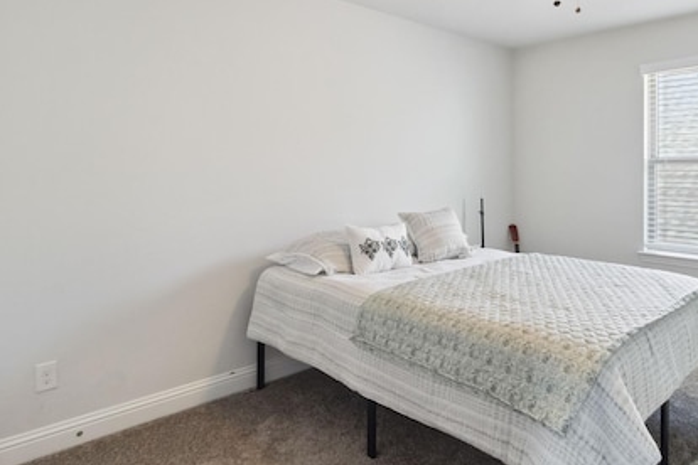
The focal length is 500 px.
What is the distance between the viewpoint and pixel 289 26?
3.06 metres

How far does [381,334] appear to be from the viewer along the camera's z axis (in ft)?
7.21

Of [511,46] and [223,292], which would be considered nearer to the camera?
[223,292]

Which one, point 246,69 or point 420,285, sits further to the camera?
point 246,69

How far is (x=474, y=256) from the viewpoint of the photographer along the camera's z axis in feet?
10.8

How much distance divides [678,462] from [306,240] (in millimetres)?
2152

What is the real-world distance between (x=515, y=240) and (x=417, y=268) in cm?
187

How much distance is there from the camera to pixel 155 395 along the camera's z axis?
2813 mm

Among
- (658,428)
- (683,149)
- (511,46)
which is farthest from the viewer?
(511,46)

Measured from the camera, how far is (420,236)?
10.7ft

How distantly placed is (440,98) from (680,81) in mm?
1816

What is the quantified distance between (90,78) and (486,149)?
304 cm

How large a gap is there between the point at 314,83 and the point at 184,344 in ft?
5.64

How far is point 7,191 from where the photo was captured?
2355 mm

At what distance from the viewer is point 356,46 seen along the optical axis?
11.0 ft

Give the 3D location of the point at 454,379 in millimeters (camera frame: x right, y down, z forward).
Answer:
(404, 550, 1870)

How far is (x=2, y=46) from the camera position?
2.29 metres

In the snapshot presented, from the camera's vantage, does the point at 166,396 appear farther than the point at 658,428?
Yes

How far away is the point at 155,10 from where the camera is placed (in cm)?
263

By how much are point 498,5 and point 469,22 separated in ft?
1.40

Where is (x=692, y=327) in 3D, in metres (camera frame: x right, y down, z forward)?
(1.52, 0.42, 2.04)

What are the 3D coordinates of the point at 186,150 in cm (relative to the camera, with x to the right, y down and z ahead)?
(-85, -45, 278)

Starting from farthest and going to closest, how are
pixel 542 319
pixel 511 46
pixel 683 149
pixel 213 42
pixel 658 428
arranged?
1. pixel 511 46
2. pixel 683 149
3. pixel 213 42
4. pixel 658 428
5. pixel 542 319
